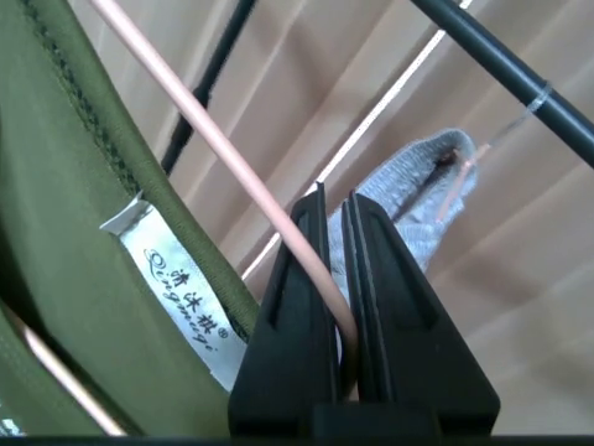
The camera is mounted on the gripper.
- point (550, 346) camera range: 556 millimetres
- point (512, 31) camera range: 444 millimetres
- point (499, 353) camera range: 604 millimetres
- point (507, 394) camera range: 621 millimetres
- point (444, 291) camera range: 619 millimetres
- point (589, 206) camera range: 466 millimetres
